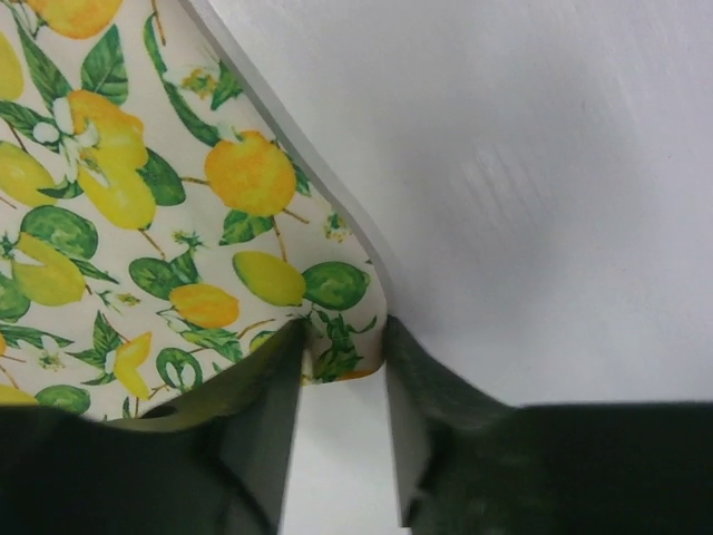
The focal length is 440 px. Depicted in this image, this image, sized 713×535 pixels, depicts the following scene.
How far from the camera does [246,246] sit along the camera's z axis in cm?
13.3

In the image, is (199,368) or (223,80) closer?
(223,80)

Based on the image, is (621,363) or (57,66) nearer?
(57,66)

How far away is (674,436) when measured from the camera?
0.032 m

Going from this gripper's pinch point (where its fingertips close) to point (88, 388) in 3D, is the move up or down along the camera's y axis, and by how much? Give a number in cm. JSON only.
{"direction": "down", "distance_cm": 2.5}

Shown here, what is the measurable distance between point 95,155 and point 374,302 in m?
0.092

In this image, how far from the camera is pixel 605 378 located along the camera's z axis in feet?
0.517

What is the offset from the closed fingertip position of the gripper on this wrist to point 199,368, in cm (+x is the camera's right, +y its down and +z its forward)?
(-5.1, 1.5, 0.7)

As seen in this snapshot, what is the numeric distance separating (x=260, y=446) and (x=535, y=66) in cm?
10.7

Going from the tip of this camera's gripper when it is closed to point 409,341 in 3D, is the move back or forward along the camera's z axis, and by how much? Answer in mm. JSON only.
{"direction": "back", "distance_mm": 33}

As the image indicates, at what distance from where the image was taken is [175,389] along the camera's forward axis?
0.161 metres

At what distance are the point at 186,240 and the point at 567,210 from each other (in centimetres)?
11.3

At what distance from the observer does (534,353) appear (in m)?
0.154

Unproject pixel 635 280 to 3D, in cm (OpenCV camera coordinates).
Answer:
(8.7, 0.3, 13.7)

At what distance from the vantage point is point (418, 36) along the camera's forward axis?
0.108 m

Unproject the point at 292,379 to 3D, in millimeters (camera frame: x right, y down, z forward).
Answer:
(-16, 26, 106)

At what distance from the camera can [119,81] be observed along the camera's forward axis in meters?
0.113

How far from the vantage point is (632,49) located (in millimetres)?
106

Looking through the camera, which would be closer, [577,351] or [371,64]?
[371,64]

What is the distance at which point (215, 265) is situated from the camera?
5.38 inches

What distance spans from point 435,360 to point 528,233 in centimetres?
5.5

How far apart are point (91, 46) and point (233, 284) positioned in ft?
0.240

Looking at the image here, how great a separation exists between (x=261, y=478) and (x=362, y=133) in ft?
0.289

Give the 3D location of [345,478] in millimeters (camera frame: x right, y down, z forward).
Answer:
(-6, 93, 197)

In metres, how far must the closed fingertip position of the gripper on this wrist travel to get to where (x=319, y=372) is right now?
0.020
